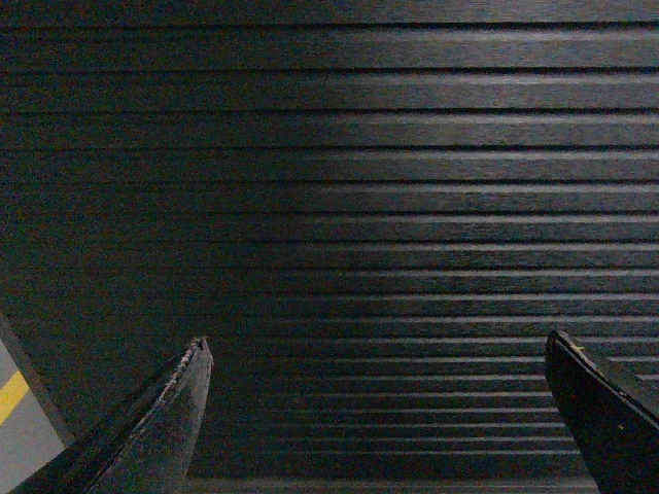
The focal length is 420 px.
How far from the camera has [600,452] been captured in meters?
0.076

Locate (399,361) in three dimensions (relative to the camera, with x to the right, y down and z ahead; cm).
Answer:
(5.2, 9.3, 36.0)

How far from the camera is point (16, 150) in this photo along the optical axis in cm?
26.7

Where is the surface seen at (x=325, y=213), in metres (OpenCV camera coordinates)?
(-0.009, -0.029, 0.292)

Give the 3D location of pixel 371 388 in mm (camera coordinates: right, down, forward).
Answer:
(29, 123, 380)

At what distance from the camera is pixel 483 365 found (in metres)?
0.364

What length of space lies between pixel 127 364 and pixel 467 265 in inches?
11.84

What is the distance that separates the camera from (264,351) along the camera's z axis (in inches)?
13.92

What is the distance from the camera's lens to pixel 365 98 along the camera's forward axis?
0.822ft

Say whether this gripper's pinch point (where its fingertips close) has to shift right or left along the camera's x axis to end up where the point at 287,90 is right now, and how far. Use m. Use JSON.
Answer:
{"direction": "left", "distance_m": 0.039}

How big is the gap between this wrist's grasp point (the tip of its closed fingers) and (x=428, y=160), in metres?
0.195

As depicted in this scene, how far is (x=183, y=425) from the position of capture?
0.074 metres

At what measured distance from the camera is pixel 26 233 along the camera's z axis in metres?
0.298

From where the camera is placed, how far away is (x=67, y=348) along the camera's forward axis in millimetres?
354

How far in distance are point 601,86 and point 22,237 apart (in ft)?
1.322

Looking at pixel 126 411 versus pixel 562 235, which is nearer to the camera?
pixel 126 411

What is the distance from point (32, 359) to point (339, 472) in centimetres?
32.1

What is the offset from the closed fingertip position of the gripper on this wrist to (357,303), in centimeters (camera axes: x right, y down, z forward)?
(0.6, 1.5, 22.8)

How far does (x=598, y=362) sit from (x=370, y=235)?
0.218m

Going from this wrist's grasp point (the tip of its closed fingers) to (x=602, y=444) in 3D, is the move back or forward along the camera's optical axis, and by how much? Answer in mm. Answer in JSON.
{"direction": "back", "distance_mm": 25}

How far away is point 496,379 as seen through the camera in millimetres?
371

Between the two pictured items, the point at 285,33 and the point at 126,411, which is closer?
the point at 126,411

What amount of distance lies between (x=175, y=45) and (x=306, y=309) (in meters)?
0.202

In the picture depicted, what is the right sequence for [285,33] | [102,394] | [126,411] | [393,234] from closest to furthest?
[126,411] → [285,33] → [393,234] → [102,394]

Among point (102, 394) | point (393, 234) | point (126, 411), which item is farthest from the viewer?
point (102, 394)

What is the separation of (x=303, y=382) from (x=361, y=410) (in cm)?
6.7

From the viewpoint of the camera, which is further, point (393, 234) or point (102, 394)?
point (102, 394)
